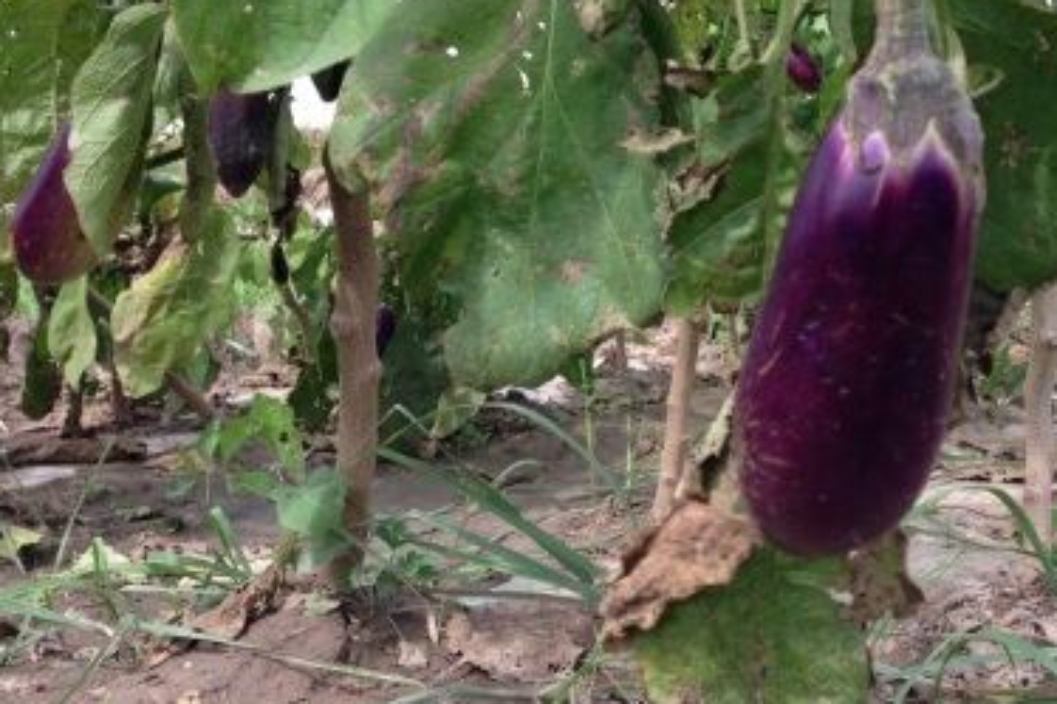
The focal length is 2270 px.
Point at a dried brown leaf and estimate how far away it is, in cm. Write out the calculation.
Location: (676, 564)
Edges: (603, 617), (739, 515)
Size in pixels = sqrt((739 - 603)^2 + (617 - 515)^2) = 170 px
Physical size ≈ 7.2 cm
Distance = focal length * physical size / size in pixels = 2270 * 7.2 / 170 = 96.1 cm
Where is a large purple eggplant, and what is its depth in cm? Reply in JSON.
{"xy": [866, 284], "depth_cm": 82.5}
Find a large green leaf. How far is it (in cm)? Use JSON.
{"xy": [510, 168], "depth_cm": 109.8}
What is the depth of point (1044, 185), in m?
1.047
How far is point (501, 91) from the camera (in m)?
1.108
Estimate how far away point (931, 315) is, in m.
0.829
